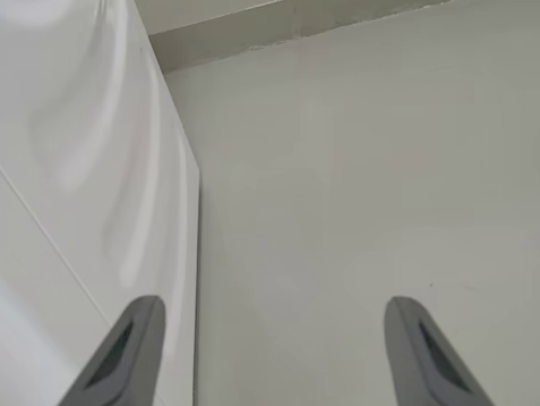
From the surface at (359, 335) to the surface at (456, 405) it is 43.5 cm.
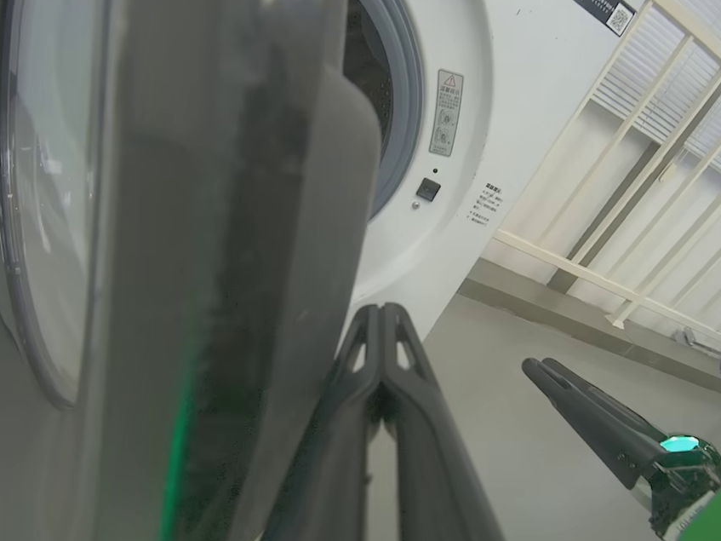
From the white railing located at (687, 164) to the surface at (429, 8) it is 131.4 cm.
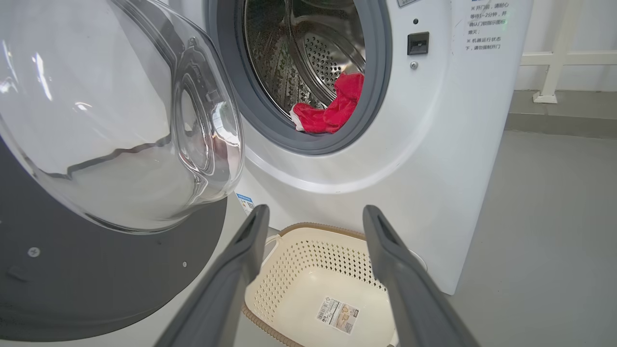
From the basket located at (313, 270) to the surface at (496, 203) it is 49.5 cm.
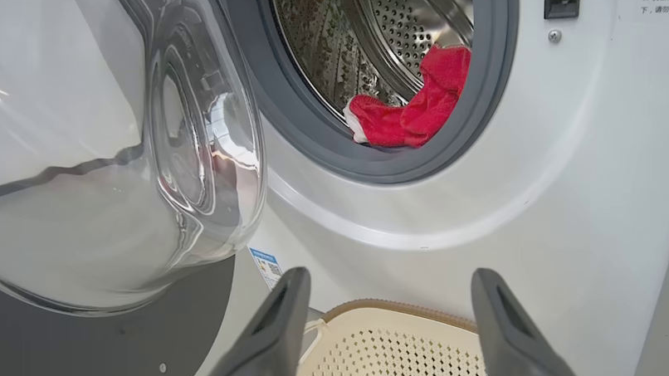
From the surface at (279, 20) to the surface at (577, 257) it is 41.3 cm.
